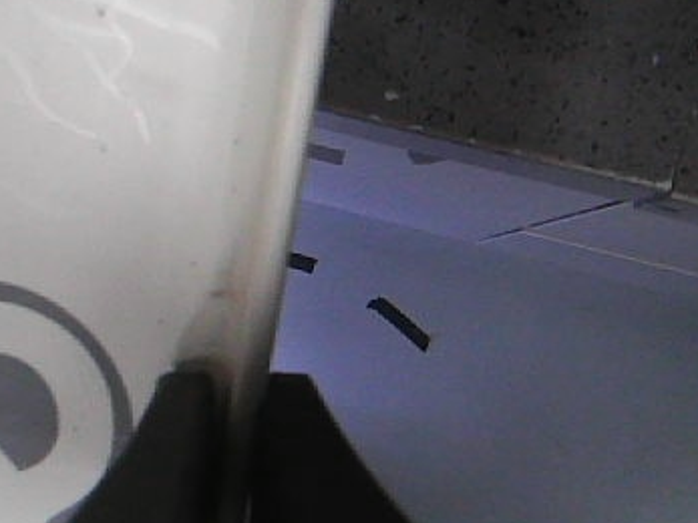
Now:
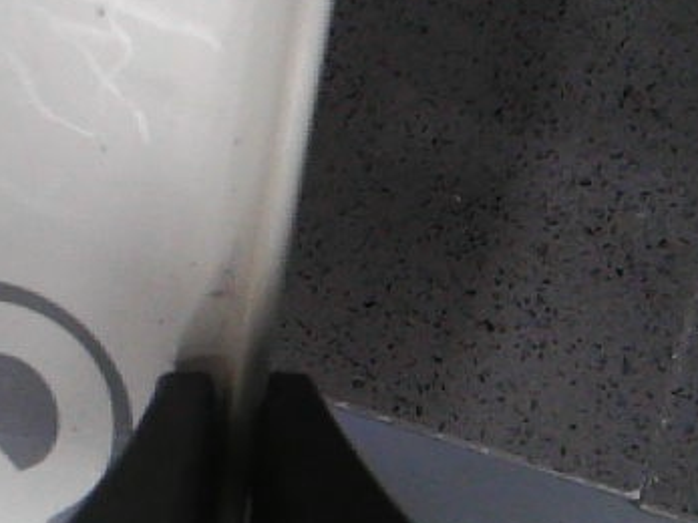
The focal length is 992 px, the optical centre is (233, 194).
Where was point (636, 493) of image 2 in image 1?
[667, 184]
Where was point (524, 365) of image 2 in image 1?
[555, 66]
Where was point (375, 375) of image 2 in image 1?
[408, 85]
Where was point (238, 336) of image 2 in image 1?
moved
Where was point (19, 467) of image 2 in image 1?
moved
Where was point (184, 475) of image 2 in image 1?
on the gripper
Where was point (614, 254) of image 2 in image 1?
out of view
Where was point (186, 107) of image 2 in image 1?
moved
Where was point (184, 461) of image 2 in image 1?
on the gripper
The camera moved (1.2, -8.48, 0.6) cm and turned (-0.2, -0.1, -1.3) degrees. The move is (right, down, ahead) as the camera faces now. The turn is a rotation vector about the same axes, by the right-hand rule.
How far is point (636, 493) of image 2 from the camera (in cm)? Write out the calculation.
Match in image 1: (667, 184)
Lens distortion: small
With the camera's turn undone = (667, 184) rotated by (0.2, 0.1, 1.3) degrees = (669, 190)
Disparity in y = 190 - 493 = -303 px
Pixels from centre = 190 - 194 = -4 px
Depth = (focal length × move down - pixels from centre × move ahead) / disparity = (992 × (-8.48) - (-4) × 0.6) / (-303) = (-8412.16 - (-2.4)) / (-303) = -8409.76 / (-303) = 27.8 cm
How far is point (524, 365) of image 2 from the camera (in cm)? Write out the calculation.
Match in image 1: (555, 66)
Lens distortion: small
With the camera's turn undone = (555, 66) rotated by (0.2, 0.1, 1.3) degrees = (560, 70)
Disparity in y = 70 - 365 = -295 px
Pixels from centre = 70 - 194 = -124 px
Depth = (focal length × move down - pixels from centre × move ahead) / disparity = (992 × (-8.48) - (-124) × 0.6) / (-295) = (-8412.16 - (-74.4)) / (-295) = -8337.76 / (-295) = 28.3 cm
